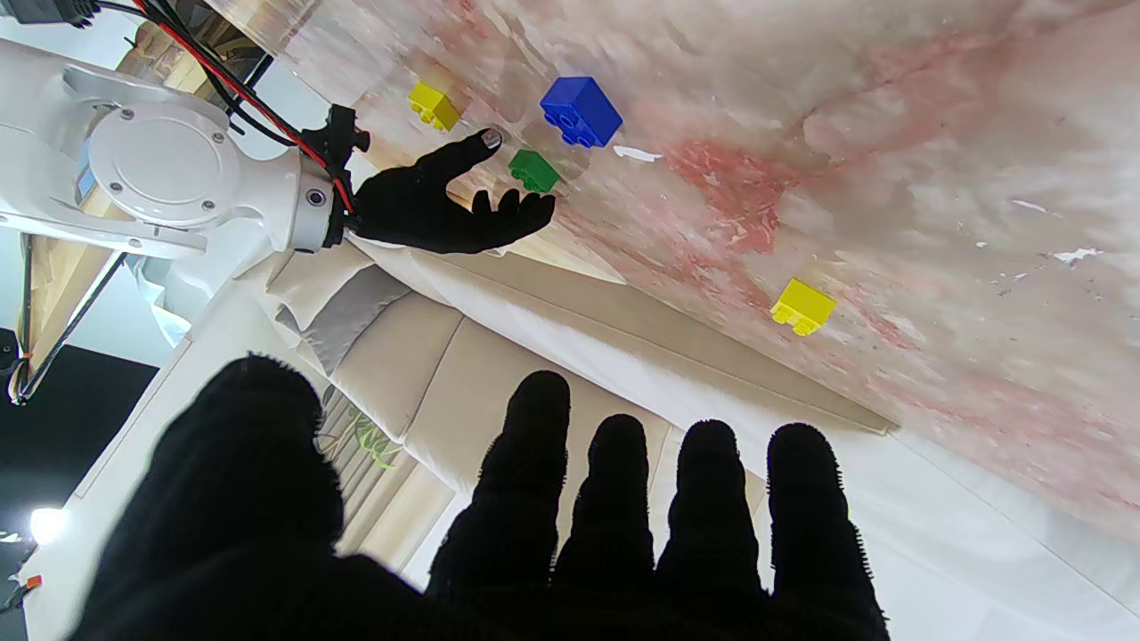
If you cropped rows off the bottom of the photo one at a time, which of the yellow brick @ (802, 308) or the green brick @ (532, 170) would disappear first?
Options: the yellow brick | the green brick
the yellow brick

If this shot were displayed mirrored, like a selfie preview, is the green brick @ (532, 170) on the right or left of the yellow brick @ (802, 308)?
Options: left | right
right

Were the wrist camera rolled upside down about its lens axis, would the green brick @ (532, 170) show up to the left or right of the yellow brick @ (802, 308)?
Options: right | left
right

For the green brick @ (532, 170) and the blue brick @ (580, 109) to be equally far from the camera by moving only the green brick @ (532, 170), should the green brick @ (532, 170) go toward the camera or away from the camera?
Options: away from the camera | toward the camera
toward the camera

